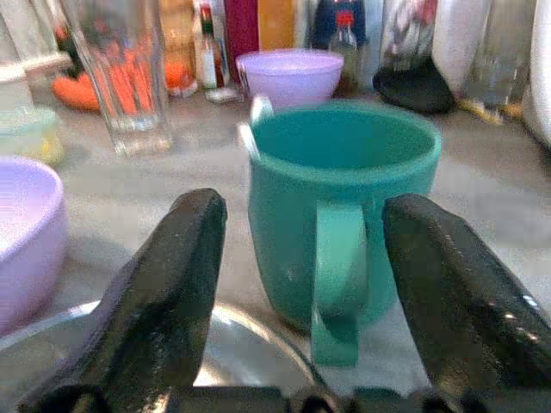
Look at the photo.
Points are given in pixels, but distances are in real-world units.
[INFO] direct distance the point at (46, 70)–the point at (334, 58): 17.1 inches.
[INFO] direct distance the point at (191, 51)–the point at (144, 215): 15.7 inches.
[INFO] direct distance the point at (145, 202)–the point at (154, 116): 4.4 inches.
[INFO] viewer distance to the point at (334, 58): 18.2 inches.
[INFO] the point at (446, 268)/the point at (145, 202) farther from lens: The point at (145, 202).
